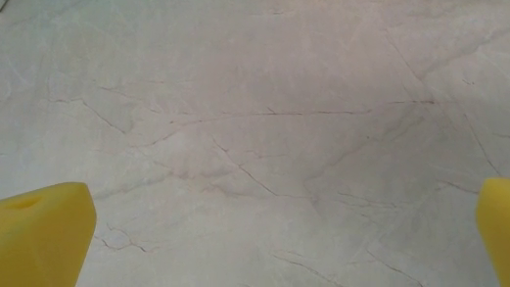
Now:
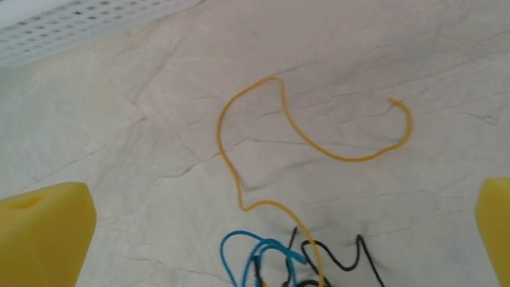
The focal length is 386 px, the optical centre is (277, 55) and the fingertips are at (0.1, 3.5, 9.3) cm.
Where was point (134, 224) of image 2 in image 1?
[393, 221]
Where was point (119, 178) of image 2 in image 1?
[383, 158]
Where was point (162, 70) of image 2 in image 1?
[470, 55]
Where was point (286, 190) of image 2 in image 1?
out of view
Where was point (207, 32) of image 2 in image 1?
out of view
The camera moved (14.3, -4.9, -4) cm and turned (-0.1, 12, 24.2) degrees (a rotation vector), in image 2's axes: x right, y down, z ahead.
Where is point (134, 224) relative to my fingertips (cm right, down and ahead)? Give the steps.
Same point in image 1: (393, 221)
Lens distortion: small
With the camera's turn undone = (393, 221) rotated by (0.1, -12, -24.2) degrees = (365, 169)
Shift in x = 365 - 134 = 231 px
Pixels from centre = 365 - 277 = 88 px
Depth = (focal length · move right - pixels from centre · move ahead) / shift = (386 · 14.3 - 88 · (-4)) / 231 = (5519.8 - (-352)) / 231 = 5871.8 / 231 = 25.4 cm
Right of the camera = (x - centre x) · depth / focal length = (134 - 277) · 25.4 / 386 = -9.4 cm
Down from the camera = (y - centre y) · depth / focal length = (224 - 55) · 25.4 / 386 = 11.1 cm
From the fingertips = (right, down, depth) - fingertips = (-9.4, 11.1, 25.4) - (0.1, 3.5, 9.3) = (-9.5, 7.6, 16.1) cm
If I closed now, would that point be between the fingertips? no
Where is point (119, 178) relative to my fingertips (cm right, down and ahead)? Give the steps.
Same point in image 1: (383, 158)
Lens distortion: small
With the camera's turn undone = (383, 158) rotated by (0.1, -12, -24.2) degrees = (333, 119)
Shift in x = 333 - 119 = 214 px
Pixels from centre = 333 - 277 = 56 px
Depth = (focal length · move right - pixels from centre · move ahead) / shift = (386 · 14.3 - 56 · (-4)) / 214 = (5519.8 - (-224)) / 214 = 5743.8 / 214 = 26.8 cm
Right of the camera = (x - centre x) · depth / focal length = (119 - 277) · 26.8 / 386 = -11.0 cm
Down from the camera = (y - centre y) · depth / focal length = (178 - 55) · 26.8 / 386 = 8.5 cm
From the fingertips = (right, down, depth) - fingertips = (-11.0, 8.5, 26.8) - (0.1, 3.5, 9.3) = (-11.1, 5.0, 17.5) cm
If I closed now, would that point be between the fingertips? no
